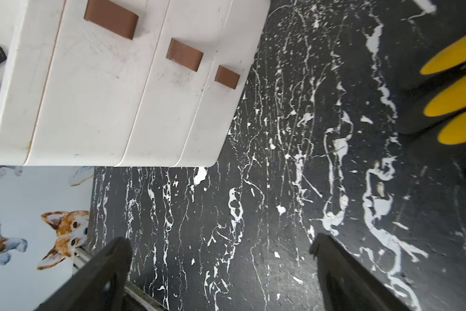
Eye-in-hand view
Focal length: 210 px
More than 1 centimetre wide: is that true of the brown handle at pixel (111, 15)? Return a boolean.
true
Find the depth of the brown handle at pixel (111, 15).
~17.4 centimetres
